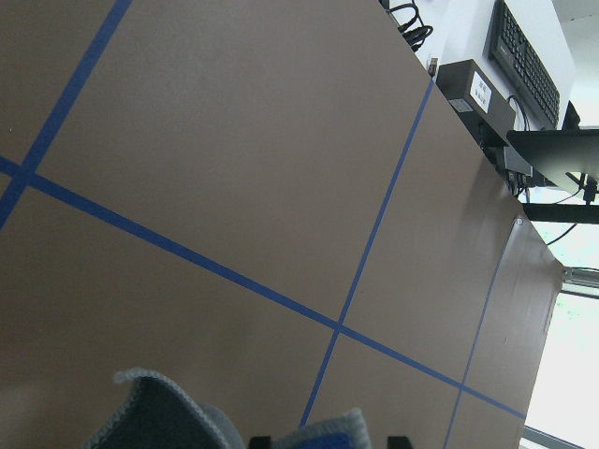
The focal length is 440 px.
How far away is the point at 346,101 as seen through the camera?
542 millimetres

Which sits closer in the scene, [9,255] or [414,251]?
[9,255]

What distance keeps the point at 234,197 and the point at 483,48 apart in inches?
31.54

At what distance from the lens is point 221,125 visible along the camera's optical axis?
1.393 ft

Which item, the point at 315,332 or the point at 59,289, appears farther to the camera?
the point at 315,332

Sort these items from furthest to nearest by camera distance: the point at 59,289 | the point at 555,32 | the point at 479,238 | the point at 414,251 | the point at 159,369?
the point at 555,32 > the point at 479,238 > the point at 414,251 > the point at 159,369 > the point at 59,289

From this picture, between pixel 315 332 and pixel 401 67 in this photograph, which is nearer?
pixel 315 332

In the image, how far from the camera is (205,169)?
41.7cm

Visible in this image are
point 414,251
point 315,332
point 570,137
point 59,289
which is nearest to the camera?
point 59,289

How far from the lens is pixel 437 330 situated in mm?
745

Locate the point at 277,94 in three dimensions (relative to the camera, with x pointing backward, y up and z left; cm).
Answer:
(-46.8, 14.2, 2.4)

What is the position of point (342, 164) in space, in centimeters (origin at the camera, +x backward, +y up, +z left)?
(-54.7, 7.9, -5.3)

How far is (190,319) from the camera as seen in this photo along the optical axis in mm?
420

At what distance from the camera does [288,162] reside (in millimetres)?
487

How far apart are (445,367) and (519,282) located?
1.093 feet

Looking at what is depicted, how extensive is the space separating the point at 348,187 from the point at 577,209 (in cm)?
63.3

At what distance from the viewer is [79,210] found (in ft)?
1.13

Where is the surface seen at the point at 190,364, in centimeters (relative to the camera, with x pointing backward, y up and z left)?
(-42.4, -13.4, 10.7)

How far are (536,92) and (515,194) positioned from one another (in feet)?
1.03

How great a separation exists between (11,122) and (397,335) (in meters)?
0.55

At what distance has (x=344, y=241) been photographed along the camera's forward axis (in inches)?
22.12

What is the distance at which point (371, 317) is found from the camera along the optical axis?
614mm

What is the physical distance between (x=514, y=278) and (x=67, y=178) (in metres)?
0.91
